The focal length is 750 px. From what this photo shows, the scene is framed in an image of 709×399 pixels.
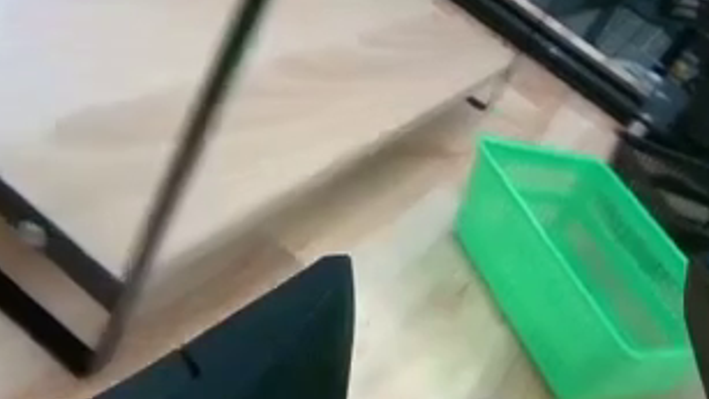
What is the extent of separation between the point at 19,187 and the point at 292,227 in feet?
0.47

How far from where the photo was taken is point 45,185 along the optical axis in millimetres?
264

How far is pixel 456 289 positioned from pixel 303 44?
0.16 m

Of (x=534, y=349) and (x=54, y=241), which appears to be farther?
(x=534, y=349)

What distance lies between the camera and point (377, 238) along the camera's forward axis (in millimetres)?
399

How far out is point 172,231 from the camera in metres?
0.28

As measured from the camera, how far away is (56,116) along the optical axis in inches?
11.58

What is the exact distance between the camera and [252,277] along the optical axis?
1.112 ft

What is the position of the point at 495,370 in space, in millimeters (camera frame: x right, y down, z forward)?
(69, 83, 361)

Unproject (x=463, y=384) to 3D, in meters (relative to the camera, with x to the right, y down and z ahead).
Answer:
(0.051, 0.085, 0.344)

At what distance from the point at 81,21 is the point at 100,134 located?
0.266 feet

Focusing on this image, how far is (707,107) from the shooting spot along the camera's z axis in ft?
2.26

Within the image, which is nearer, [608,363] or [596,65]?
[608,363]

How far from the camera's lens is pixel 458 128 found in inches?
21.64

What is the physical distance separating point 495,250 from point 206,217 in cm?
17.2

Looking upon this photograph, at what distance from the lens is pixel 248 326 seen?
3.30 inches

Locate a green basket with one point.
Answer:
[583, 268]

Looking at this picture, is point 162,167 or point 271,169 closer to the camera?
point 162,167
